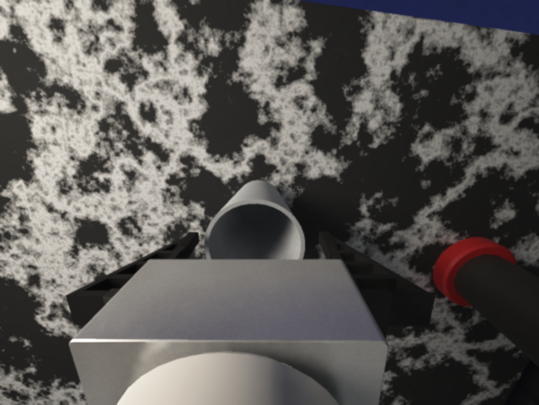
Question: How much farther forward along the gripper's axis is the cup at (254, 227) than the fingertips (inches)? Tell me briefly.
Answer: 3.6 inches along the approach axis.

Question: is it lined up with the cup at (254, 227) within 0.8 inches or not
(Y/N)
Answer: N

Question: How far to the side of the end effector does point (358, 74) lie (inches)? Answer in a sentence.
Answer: It comes to 3.7 inches to the right.

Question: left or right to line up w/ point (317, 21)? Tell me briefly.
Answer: Hmm, right.

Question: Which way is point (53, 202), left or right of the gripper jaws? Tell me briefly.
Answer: Left.

